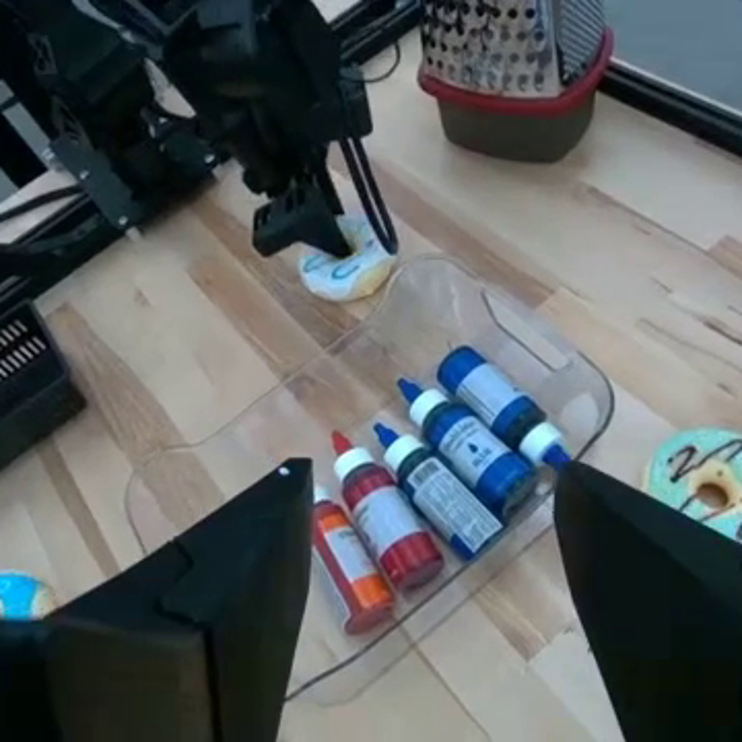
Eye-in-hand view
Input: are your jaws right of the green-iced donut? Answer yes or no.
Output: no
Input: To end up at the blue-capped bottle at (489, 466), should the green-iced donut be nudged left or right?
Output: left
